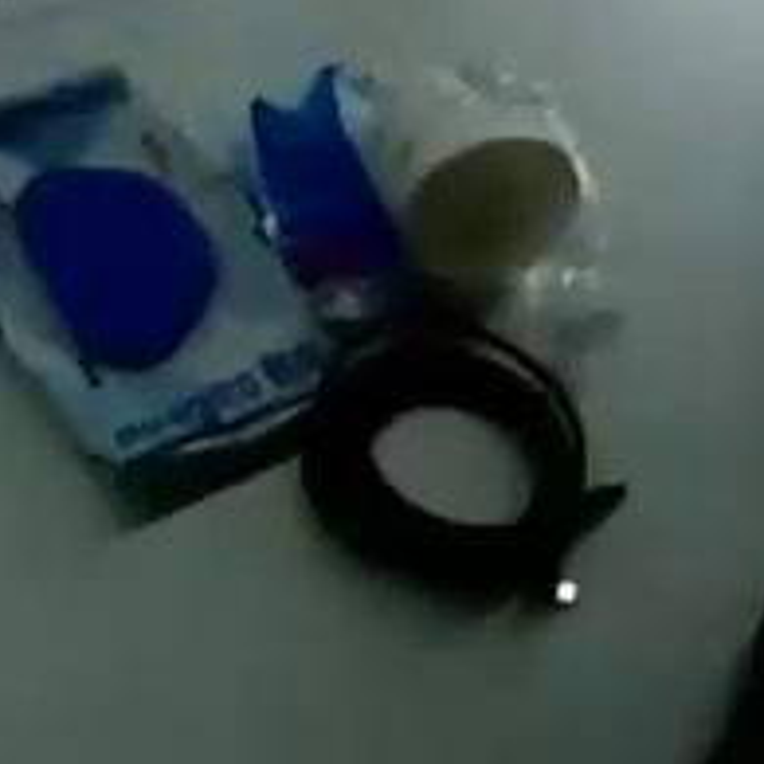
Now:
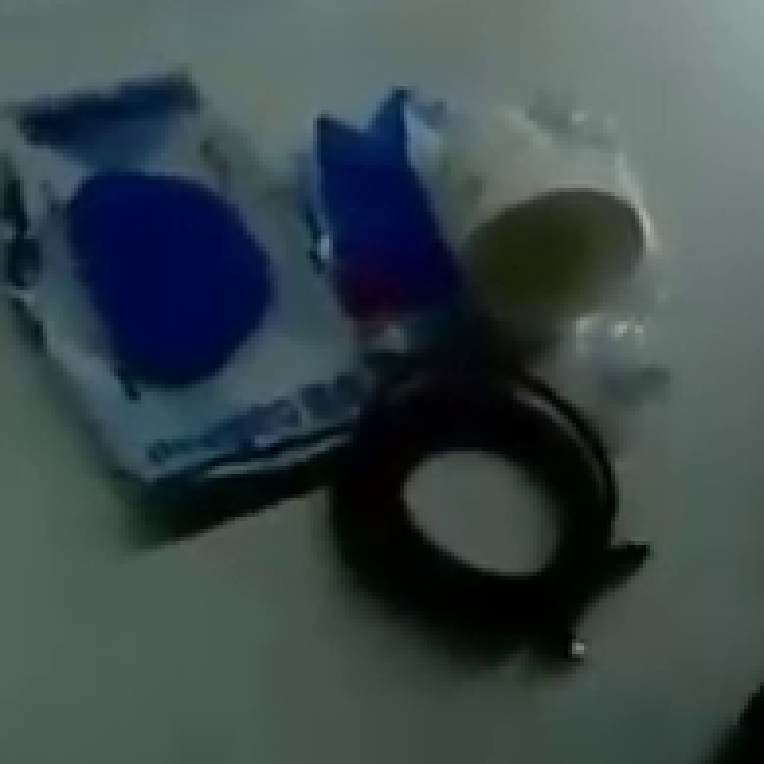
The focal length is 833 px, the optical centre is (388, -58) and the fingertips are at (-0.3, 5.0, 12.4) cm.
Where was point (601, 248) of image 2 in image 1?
[539, 198]
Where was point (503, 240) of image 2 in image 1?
[441, 197]
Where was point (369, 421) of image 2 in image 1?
[328, 386]
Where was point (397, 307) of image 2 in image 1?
[347, 274]
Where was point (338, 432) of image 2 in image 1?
[300, 401]
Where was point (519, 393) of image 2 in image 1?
[477, 349]
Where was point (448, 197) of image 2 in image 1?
[384, 163]
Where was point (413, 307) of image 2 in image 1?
[363, 273]
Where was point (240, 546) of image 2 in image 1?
[218, 518]
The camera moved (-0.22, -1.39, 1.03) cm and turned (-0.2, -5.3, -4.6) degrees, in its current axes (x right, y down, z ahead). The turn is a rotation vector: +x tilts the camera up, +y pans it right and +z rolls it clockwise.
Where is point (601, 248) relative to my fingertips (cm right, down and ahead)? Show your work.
Match in image 1: (539, 198)
Lens distortion: too large to triangulate
Depth by eye ≈ 29.8 cm
Right of the camera ≈ 8.2 cm
Down from the camera ≈ 11.8 cm
From the fingertips = (right, down, depth) - fingertips = (8.2, 11.8, 29.8) - (-0.3, 5.0, 12.4) = (8.5, 6.8, 17.4) cm
Would closing now pinch that exact spot? no
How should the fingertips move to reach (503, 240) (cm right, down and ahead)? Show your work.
Match in image 1: (441, 197)
Lens distortion: too large to triangulate
Depth by eye ≈ 29.6 cm
Right of the camera ≈ 4.3 cm
Down from the camera ≈ 11.2 cm
From the fingertips = (right, down, depth) - fingertips = (4.3, 11.2, 29.6) - (-0.3, 5.0, 12.4) = (4.6, 6.2, 17.2) cm
Would closing now pinch that exact spot? no
